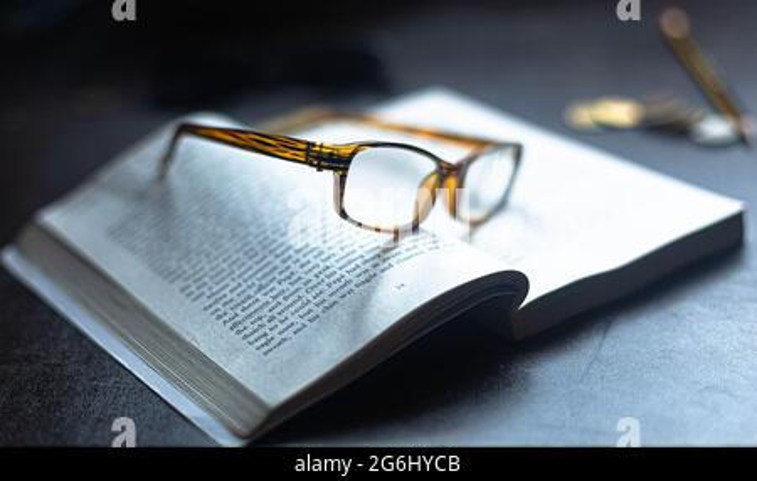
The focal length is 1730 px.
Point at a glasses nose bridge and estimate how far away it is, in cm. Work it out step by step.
Location: (449, 185)
Opposite edges: (448, 163), (451, 216)
Apparent size = √((451 − 448)² + (216 − 163)²) = 53 px
Physical size ≈ 2.2 cm
Distance = focal length × physical size / apparent size = 1730 × 2.2 / 53 = 71.8 cm
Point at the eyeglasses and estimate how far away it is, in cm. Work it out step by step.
Location: (384, 170)
Opposite edges: (172, 137), (508, 190)
Apparent size = √((508 − 172)² + (190 − 137)²) = 340 px
Physical size ≈ 14.2 cm
Distance = focal length × physical size / apparent size = 1730 × 14.2 / 340 = 72.3 cm
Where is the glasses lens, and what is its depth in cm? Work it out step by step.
Location: (389, 187)
Opposite edges: (344, 200), (434, 174)
Apparent size = √((434 − 344)² + (200 − 174)²) = 94 px
Physical size ≈ 4.0 cm
Distance = focal length × physical size / apparent size = 1730 × 4.0 / 94 = 73.6 cm
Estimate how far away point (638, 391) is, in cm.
63.0
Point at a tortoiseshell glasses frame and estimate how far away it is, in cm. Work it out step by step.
Location: (349, 150)
Opposite edges: (174, 133), (513, 180)
Apparent size = √((513 − 174)² + (180 − 133)²) = 342 px
Physical size ≈ 13.6 cm
Distance = focal length × physical size / apparent size = 1730 × 13.6 / 342 = 68.8 cm
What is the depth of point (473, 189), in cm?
73.7
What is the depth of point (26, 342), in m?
0.688
